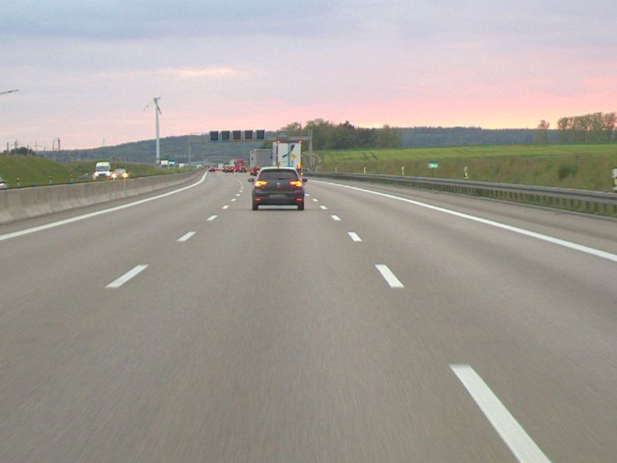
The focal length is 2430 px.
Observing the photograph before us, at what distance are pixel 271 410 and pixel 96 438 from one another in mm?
1760

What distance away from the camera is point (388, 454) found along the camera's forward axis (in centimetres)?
1296

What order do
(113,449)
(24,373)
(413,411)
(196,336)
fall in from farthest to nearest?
(196,336) > (24,373) > (413,411) > (113,449)

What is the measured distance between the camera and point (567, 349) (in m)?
20.5

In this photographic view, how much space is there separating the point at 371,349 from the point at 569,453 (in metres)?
7.15

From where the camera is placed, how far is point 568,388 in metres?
16.9

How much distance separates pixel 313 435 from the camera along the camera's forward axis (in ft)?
45.6

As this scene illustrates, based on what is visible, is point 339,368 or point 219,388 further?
point 339,368

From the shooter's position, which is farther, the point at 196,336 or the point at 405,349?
the point at 196,336

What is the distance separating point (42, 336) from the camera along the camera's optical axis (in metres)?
21.8

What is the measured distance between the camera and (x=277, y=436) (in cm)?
1385

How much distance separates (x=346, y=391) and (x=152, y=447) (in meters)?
3.51

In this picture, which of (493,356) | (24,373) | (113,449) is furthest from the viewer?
(493,356)

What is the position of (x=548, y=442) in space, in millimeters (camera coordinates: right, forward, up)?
(1340, 13587, -1172)

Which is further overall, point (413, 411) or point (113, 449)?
point (413, 411)

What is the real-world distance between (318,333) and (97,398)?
6384 mm

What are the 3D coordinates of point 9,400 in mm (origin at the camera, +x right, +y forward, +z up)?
(-1956, 15953, -1095)

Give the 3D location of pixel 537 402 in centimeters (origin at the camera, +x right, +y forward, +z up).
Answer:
(149, 1583, -111)

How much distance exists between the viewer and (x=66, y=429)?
14308 millimetres

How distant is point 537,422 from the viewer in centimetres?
1458

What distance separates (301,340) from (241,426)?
6.82 m

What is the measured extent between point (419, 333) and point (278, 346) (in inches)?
77.3

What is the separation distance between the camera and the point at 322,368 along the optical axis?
60.5 ft
